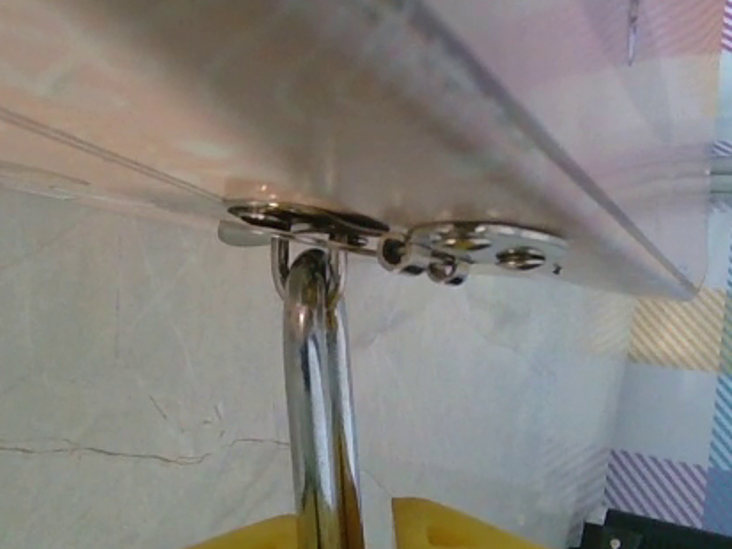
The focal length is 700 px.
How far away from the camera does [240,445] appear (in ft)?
0.511

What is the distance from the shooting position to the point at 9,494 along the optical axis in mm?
106

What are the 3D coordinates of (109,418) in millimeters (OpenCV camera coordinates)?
(-46, 26, 122)

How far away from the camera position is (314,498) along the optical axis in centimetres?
7.3

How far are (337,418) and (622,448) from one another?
0.655 meters

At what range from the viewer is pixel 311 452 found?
0.240ft

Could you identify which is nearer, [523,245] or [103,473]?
[523,245]

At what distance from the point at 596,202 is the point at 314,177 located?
0.034m

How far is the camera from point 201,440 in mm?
144

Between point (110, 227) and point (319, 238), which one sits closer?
point (319, 238)

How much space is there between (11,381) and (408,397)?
0.480 ft

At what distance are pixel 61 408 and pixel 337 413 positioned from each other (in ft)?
0.202

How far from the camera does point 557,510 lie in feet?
1.456

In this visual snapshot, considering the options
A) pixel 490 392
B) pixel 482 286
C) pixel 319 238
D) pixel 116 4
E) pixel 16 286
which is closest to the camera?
pixel 116 4

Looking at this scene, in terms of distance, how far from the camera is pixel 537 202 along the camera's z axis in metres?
0.074

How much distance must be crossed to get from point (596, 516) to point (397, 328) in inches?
12.89

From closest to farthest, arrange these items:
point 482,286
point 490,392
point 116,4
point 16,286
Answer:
point 116,4
point 16,286
point 482,286
point 490,392

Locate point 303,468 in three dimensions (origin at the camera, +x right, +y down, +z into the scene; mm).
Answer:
(-7, 20, 73)

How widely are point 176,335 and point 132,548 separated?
4.1 cm

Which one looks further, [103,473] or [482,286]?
[482,286]

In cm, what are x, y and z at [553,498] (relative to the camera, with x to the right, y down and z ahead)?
(11.6, 13.8, 43.1)

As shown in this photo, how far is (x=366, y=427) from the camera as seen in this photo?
0.678ft

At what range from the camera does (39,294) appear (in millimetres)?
108
